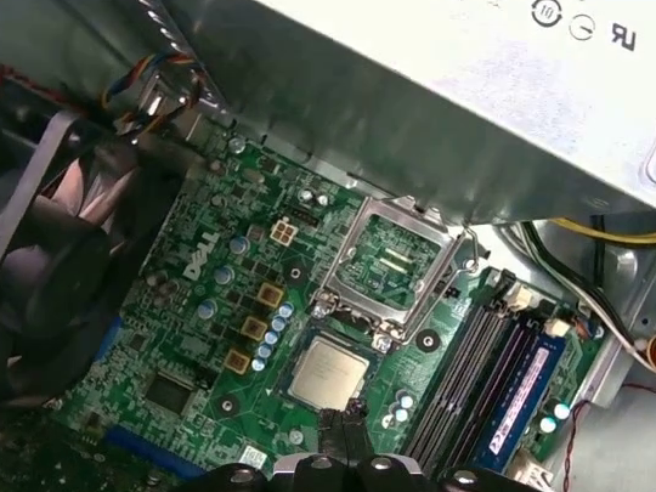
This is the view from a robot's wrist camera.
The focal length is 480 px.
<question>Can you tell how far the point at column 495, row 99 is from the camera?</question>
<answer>~10.2 centimeters</answer>
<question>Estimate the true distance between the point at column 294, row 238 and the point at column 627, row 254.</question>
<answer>~17.6 centimeters</answer>
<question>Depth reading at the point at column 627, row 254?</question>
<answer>~25.7 centimeters</answer>
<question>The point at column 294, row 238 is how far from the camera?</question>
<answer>~24.1 centimeters</answer>
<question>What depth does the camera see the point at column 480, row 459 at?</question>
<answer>~23.0 centimeters</answer>
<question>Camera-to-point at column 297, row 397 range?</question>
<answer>~23.8 centimeters</answer>
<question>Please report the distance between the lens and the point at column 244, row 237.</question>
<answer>~24.0 centimeters</answer>
